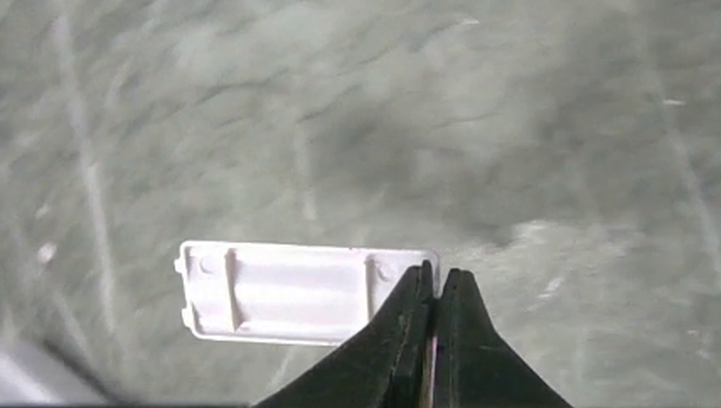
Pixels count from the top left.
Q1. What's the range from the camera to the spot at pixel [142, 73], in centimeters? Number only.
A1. 20.6

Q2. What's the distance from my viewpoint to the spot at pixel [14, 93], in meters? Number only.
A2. 0.233

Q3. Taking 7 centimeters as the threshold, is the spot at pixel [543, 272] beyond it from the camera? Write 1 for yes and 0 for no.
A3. 1

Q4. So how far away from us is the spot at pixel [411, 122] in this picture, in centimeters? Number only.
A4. 17.2

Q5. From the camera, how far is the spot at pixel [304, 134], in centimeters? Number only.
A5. 18.8

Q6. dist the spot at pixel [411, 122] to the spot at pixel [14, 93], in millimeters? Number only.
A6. 130

